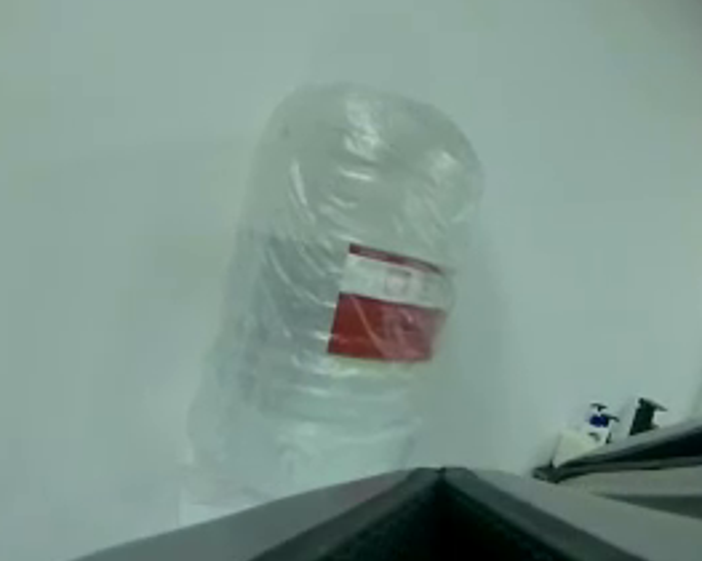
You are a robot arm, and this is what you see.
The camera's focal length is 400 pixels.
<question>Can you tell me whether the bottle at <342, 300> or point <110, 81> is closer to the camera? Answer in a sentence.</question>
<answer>Between the bottle at <342, 300> and point <110, 81>, the one more in the foreground is the bottle at <342, 300>.</answer>
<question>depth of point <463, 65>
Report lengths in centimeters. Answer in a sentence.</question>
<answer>The camera is separated from point <463, 65> by 61.9 centimeters.</answer>
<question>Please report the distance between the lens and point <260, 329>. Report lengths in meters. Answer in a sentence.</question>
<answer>The distance between the lens and point <260, 329> is 0.359 meters.</answer>
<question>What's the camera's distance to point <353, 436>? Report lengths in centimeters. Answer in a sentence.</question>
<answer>The distance from the camera to point <353, 436> is 37.1 centimeters.</answer>
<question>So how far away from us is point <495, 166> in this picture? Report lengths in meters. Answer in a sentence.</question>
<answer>The distance from the camera to point <495, 166> is 0.664 meters.</answer>
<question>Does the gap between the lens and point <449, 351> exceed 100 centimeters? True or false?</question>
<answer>False.</answer>
